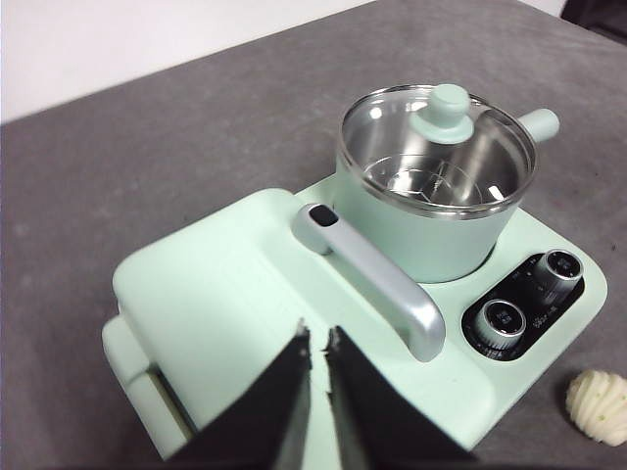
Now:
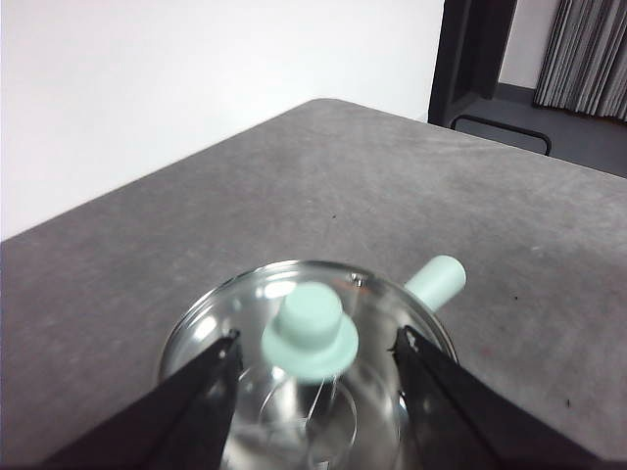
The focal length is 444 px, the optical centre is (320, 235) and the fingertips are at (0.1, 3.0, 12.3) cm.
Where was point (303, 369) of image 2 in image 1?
[435, 136]
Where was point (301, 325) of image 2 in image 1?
[441, 103]
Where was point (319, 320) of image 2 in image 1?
[453, 103]
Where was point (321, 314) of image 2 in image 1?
[455, 100]
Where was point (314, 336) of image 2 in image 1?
[448, 112]
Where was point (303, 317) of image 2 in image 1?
[443, 99]
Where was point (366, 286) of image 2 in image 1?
[481, 111]
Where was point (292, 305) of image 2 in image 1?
[437, 92]
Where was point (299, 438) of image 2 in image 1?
[413, 197]
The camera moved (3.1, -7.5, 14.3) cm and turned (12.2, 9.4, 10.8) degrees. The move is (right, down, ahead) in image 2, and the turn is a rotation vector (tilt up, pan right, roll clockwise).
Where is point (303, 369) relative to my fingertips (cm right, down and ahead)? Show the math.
Match in image 1: (435, 136)
Lens distortion: small
Corrected for the turn = (435, 136) rotated by (-12.2, -9.4, -10.8) degrees = (347, 221)
Disparity in y = 221 - 369 = -148 px
Pixels from centre = 221 - 235 = -14 px
Depth = (focal length * move down - pixels from centre * move ahead) / disparity = (444 * (-7.5) - (-14) * 14.3) / (-148) = (-3330 - (-200.2)) / (-148) = -3129.8 / (-148) = 21.1 cm
Right of the camera = (x - centre x) * depth / focal length = (303 - 320) * 21.1 / 444 = -0.8 cm
Down from the camera = (y - centre y) * depth / focal length = (369 - 235) * 21.1 / 444 = 6.4 cm
From the fingertips = (right, down, depth) - fingertips = (-0.8, 6.4, 21.1) - (0.1, 3.0, 12.3) = (-0.9, 3.4, 8.8) cm
Between the fingers? no
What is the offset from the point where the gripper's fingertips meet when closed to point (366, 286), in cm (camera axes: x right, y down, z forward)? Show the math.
Match in image 1: (481, 111)
Lens distortion: small
Corrected for the turn = (481, 111) rotated by (-12.2, -9.4, -10.8) degrees = (383, 192)
Disparity in y = 192 - 286 = -94 px
Pixels from centre = 192 - 235 = -43 px
Depth = (focal length * move down - pixels from centre * move ahead) / disparity = (444 * (-7.5) - (-43) * 14.3) / (-94) = (-3330 - (-614.9)) / (-94) = -2715.1 / (-94) = 28.9 cm
Right of the camera = (x - centre x) * depth / focal length = (366 - 320) * 28.9 / 444 = 3.0 cm
Down from the camera = (y - centre y) * depth / focal length = (286 - 235) * 28.9 / 444 = 3.3 cm
From the fingertips = (right, down, depth) - fingertips = (3.0, 3.3, 28.9) - (0.1, 3.0, 12.3) = (2.9, 0.3, 16.6) cm
Between the fingers? no
